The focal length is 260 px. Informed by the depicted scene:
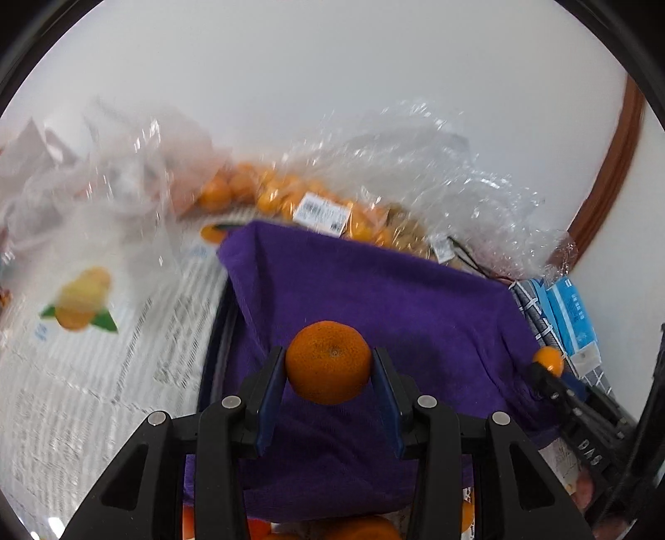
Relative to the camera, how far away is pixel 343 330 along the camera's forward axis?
0.115 meters

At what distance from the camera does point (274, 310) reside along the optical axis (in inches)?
7.47

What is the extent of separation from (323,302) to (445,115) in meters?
0.329

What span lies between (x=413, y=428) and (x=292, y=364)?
58mm

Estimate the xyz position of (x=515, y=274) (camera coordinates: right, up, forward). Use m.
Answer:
(0.293, 0.021, 0.321)

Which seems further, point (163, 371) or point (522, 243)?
point (522, 243)

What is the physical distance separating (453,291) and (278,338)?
20.5 centimetres

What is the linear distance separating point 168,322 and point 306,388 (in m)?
0.120

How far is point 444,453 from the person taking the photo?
0.051m

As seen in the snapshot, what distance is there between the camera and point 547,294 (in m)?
0.339

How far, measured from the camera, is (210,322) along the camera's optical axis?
171mm

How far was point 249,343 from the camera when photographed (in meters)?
0.155

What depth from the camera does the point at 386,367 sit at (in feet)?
0.313

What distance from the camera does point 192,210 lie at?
0.244 meters

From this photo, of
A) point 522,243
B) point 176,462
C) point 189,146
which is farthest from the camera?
point 522,243

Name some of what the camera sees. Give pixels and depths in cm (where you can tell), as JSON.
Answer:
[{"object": "fruit-print tablecloth", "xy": [83, 308]}, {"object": "purple cloth", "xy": [374, 299], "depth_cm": 23.5}]

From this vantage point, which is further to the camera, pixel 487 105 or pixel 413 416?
pixel 487 105

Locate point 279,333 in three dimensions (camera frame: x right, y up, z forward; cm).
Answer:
(-3.5, -3.2, 17.8)
